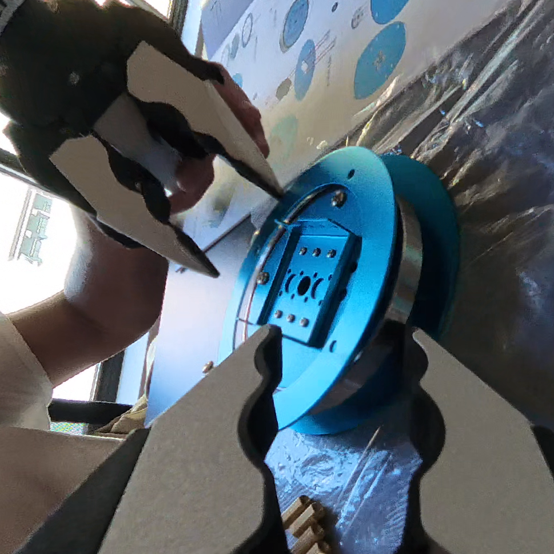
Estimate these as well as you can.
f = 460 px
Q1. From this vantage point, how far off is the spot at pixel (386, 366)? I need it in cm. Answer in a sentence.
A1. The range from the camera to the spot at pixel (386, 366) is 14.8 cm.

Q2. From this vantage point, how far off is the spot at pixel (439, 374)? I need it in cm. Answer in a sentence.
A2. The range from the camera to the spot at pixel (439, 374) is 10.2 cm.

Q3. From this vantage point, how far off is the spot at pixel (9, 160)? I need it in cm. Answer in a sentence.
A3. The range from the camera to the spot at pixel (9, 160) is 204.3 cm.

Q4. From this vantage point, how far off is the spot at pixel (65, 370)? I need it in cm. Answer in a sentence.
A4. The range from the camera to the spot at pixel (65, 370) is 48.6 cm.

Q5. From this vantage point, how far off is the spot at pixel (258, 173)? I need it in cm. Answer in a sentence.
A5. The range from the camera to the spot at pixel (258, 173) is 23.6 cm.

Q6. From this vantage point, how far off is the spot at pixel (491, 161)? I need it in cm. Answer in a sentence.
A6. The range from the camera to the spot at pixel (491, 161) is 15.6 cm.

